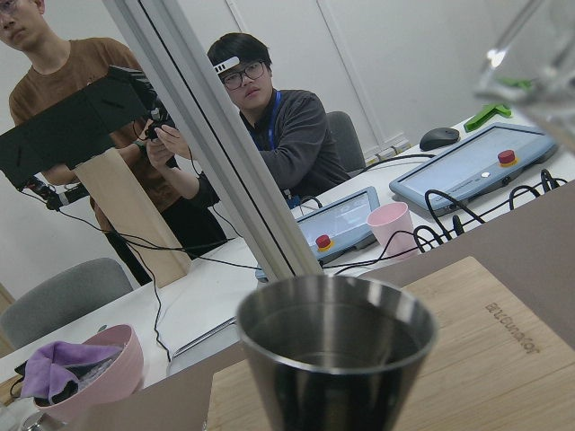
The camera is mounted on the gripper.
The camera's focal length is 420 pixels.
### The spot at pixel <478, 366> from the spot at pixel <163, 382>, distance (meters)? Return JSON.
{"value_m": 0.405}

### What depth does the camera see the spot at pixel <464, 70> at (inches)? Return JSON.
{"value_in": 91.8}

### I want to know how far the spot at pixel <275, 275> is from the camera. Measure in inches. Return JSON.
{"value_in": 19.7}

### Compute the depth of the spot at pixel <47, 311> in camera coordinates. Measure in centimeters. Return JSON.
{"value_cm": 133.2}

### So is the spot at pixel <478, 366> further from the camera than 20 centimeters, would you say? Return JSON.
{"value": true}

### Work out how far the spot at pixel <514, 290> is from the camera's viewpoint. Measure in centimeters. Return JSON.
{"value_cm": 41.0}

